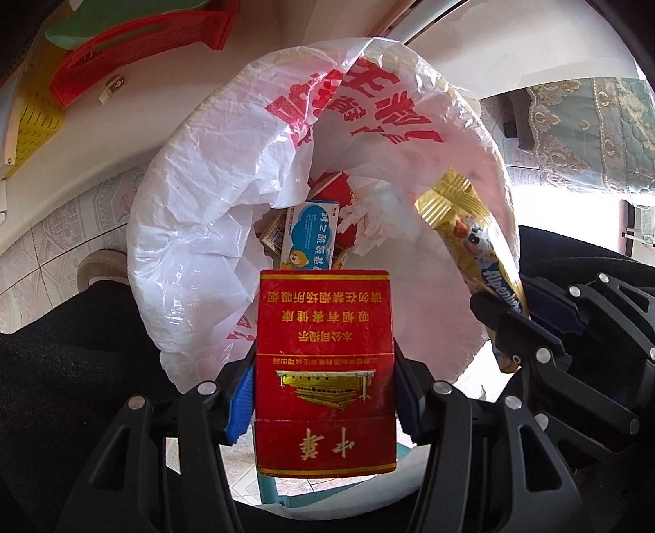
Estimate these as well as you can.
As far as I can tell, point (111, 242) is 29cm from the camera.
The red pack at (326, 365) lies at a distance from point (314, 107) of about 12cm.
The straight-line distance between point (405, 174) and point (343, 352) is 18cm.
